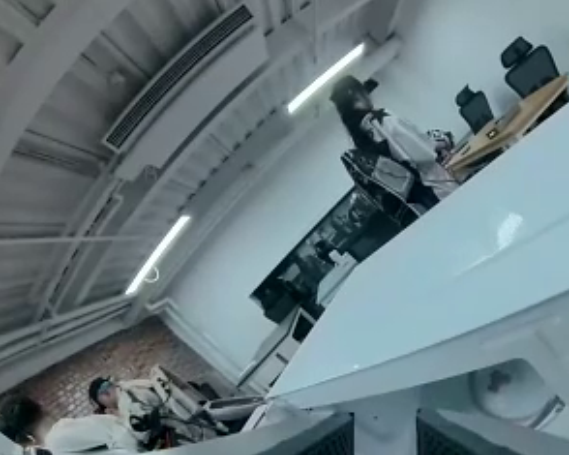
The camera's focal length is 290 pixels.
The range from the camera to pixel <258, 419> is 1.0 ft.
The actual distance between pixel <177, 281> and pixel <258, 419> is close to 14.4 ft.
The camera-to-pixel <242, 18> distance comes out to 6.9 ft.
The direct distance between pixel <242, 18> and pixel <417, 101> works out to 8.8 ft.
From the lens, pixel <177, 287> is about 14.4 ft away.
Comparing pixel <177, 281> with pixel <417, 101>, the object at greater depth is pixel <177, 281>.
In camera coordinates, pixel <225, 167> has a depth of 13.5 ft.
